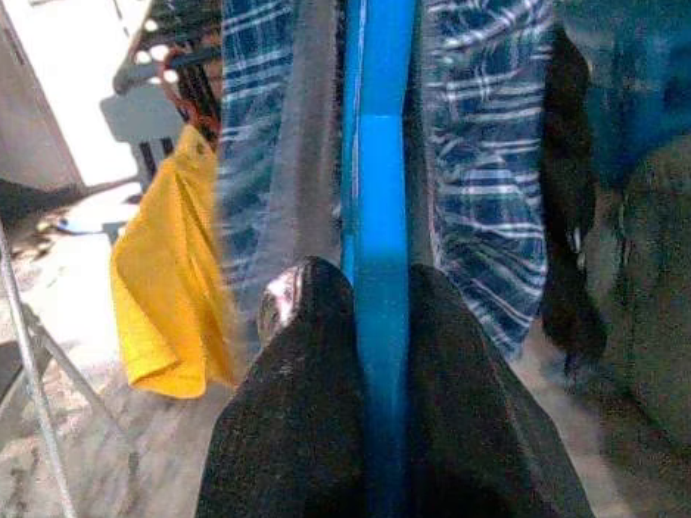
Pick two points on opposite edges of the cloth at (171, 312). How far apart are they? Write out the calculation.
Physical size ~ 24.6 cm
Endpoints: (158, 172), (180, 396)
Size in the image = sqrt((180 - 158)**2 + (396 - 172)**2) = 225 px
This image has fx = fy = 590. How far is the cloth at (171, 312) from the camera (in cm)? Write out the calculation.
Distance = focal length * physical size / size in the image = 590 * 24.6 / 225 = 64.5 cm
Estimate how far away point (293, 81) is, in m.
0.12
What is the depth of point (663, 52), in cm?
80.2
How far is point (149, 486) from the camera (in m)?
1.12
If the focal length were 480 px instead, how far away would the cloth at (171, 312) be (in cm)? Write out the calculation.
Distance = focal length * physical size / size in the image = 480 * 24.6 / 225 = 52.5 cm
